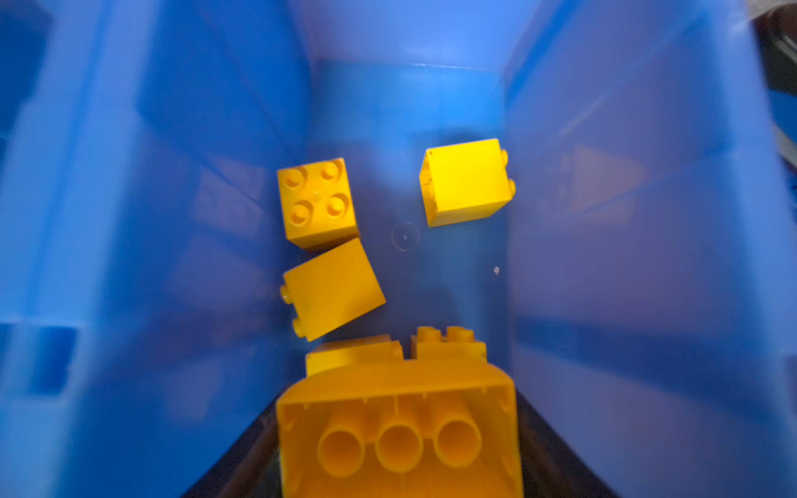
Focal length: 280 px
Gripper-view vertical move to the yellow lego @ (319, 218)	Up.
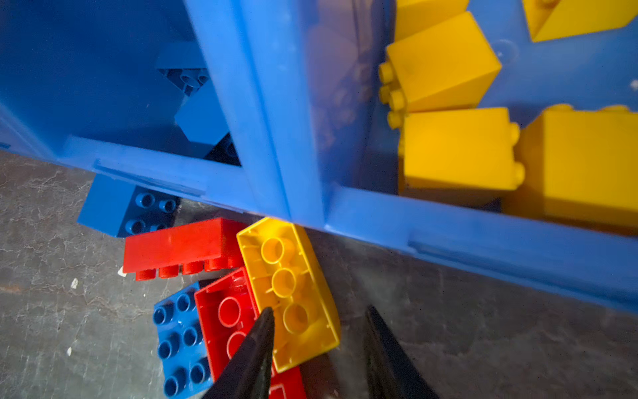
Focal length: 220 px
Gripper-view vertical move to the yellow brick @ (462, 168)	Up.
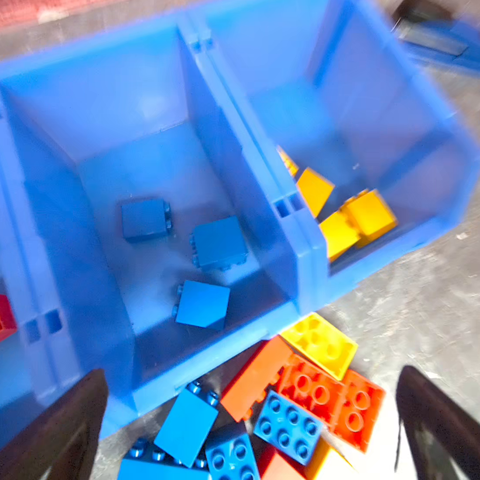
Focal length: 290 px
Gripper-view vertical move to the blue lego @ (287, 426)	Down.
